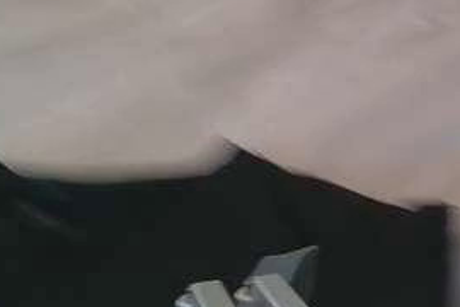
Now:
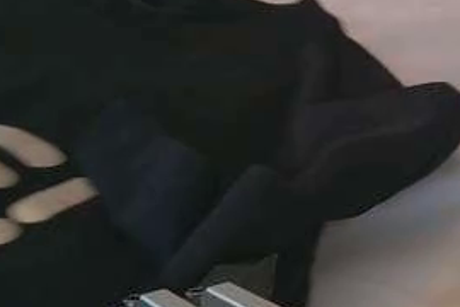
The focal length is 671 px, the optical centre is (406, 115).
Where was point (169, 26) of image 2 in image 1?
[90, 233]
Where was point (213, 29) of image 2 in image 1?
[138, 217]
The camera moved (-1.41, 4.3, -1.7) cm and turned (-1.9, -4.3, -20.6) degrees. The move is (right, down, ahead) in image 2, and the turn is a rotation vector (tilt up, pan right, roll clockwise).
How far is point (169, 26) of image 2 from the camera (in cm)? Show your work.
Same point in image 1: (90, 233)
Lens distortion: small
Without the rotation = (90, 233) rotated by (1.9, 4.3, 20.6) degrees = (133, 102)
Parallax in y = 102 - 26 = 76 px
Pixels from centre = 102 - 115 = -13 px
Depth = (focal length * move down - pixels from centre * move ahead) / parallax = (671 * 4.3 - (-13) * (-1.7)) / 76 = (2885.3 - 22.1) / 76 = 2863.2 / 76 = 37.7 cm
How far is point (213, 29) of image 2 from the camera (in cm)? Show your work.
Same point in image 1: (138, 217)
Lens distortion: small
Without the rotation = (138, 217) rotated by (1.9, 4.3, 20.6) degrees = (180, 103)
Parallax in y = 103 - 29 = 74 px
Pixels from centre = 103 - 115 = -12 px
Depth = (focal length * move down - pixels from centre * move ahead) / parallax = (671 * 4.3 - (-12) * (-1.7)) / 74 = (2885.3 - 20.4) / 74 = 2864.9 / 74 = 38.7 cm
